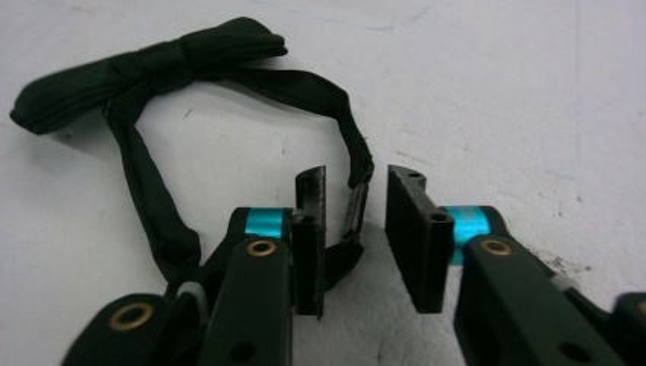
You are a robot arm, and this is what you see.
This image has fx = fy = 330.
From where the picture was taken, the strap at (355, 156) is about 11 cm away.
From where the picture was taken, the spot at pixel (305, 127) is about 13 cm away.
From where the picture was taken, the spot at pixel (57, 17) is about 16 cm away.
